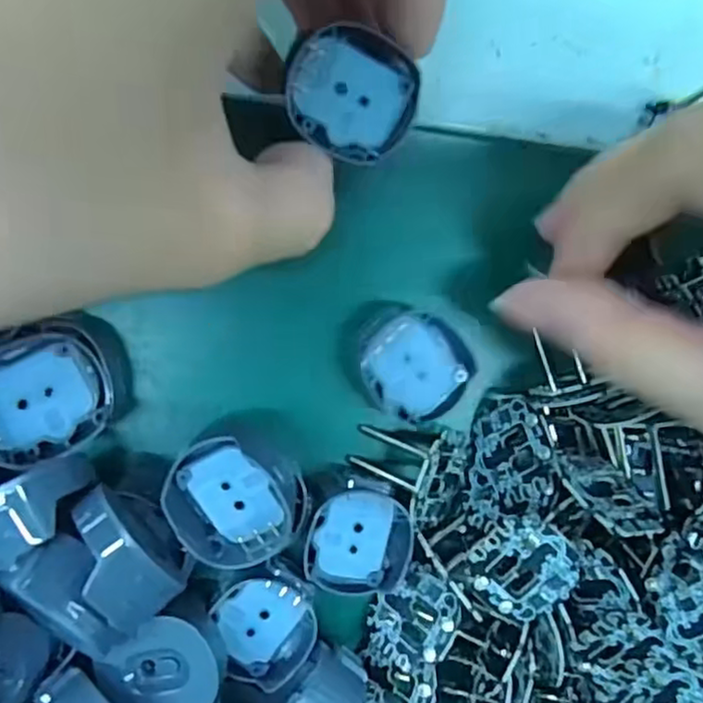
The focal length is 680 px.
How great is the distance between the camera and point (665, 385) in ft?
0.408

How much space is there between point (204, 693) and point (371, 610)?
0.143ft

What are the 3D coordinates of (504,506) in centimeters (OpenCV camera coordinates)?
(3.6, 3.7, 16.0)

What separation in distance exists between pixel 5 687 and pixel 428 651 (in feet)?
0.297

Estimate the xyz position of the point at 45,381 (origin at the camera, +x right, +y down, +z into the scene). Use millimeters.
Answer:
(-63, 6, 139)

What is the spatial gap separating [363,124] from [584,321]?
0.200 feet

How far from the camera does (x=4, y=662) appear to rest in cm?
13.9

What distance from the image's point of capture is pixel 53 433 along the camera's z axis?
0.140m

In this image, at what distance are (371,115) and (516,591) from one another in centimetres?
10.8

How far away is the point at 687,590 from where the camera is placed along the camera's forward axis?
0.459ft

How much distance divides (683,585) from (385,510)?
0.065 metres

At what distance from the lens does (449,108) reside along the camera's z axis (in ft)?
0.536

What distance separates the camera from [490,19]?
163 mm

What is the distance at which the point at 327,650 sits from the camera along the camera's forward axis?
0.157 meters

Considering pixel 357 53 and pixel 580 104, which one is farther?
pixel 580 104

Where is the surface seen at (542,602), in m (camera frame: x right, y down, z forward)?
(0.043, 0.056, 0.151)

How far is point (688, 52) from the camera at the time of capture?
17.0 centimetres

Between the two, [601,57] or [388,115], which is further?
[601,57]

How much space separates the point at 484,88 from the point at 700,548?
11.8 centimetres

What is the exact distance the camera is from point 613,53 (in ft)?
0.555
